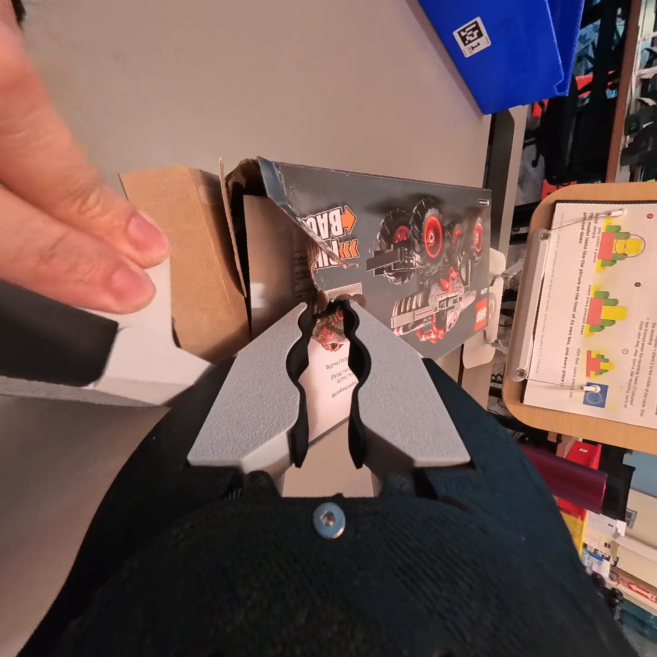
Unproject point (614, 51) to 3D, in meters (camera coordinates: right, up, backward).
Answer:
(1.432, 1.389, -1.381)

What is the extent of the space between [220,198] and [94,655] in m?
0.130

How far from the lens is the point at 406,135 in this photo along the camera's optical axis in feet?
1.038

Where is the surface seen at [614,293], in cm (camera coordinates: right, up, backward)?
(37.3, 4.5, -36.0)

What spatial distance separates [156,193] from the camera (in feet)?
0.318

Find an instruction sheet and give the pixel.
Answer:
(586, 320)

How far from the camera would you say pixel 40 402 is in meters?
0.142

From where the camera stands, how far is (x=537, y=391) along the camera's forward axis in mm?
387

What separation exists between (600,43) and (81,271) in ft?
7.593

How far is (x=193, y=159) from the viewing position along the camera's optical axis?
0.175m

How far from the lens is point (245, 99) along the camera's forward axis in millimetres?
193

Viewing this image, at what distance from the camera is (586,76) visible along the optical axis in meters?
2.299

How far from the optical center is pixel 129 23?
148mm

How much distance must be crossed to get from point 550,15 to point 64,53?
434mm

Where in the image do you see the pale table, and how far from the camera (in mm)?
(248, 89), 193 mm

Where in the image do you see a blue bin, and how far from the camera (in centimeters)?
(508, 46), 32.6 centimeters

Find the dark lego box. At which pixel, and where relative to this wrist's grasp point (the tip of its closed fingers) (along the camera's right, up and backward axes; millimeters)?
(409, 248), offset (53, 38, -29)

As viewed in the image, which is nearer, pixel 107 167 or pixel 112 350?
pixel 112 350

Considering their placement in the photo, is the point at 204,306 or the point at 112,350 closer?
the point at 112,350

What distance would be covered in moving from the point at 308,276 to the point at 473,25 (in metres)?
0.399
